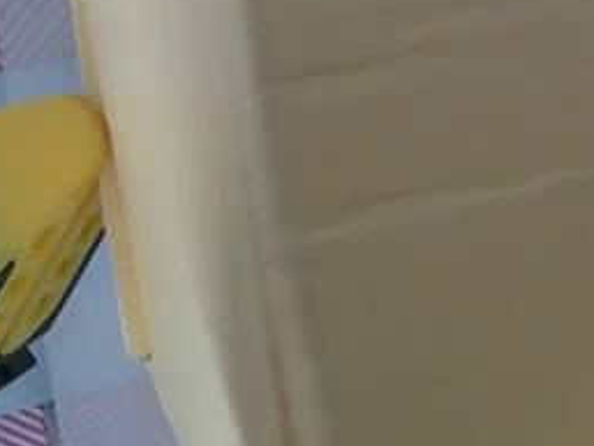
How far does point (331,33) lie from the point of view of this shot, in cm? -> 6.8
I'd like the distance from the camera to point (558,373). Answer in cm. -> 7.5
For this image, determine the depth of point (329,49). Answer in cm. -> 6.8
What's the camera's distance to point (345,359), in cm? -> 7.1
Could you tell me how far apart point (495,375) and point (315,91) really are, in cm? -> 2.7
